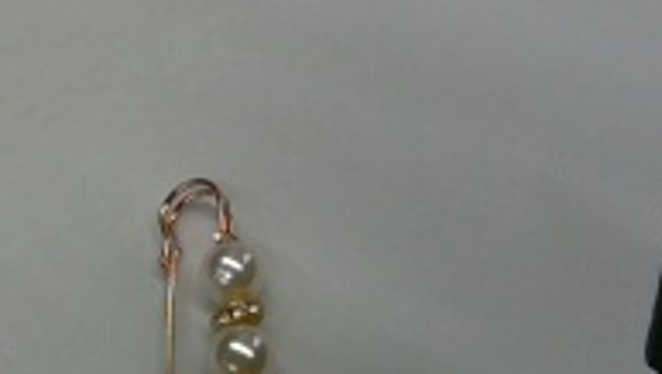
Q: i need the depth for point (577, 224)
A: 156 millimetres
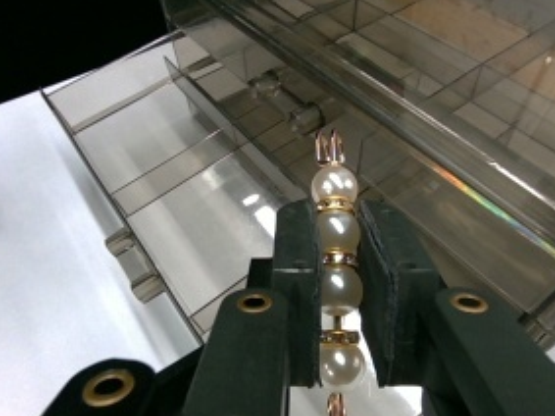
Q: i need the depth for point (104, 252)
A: 230 millimetres
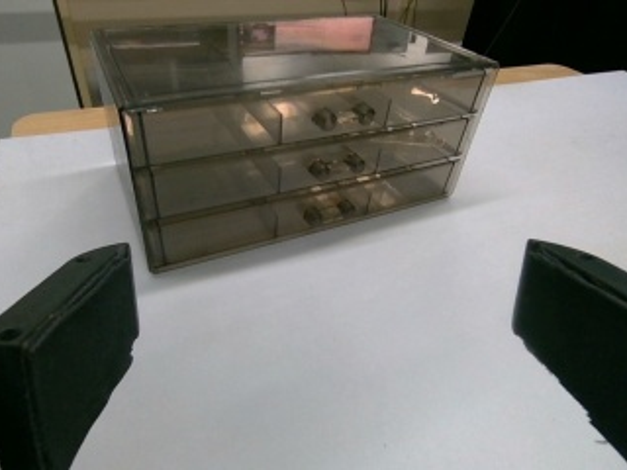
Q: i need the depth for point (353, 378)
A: 212 millimetres
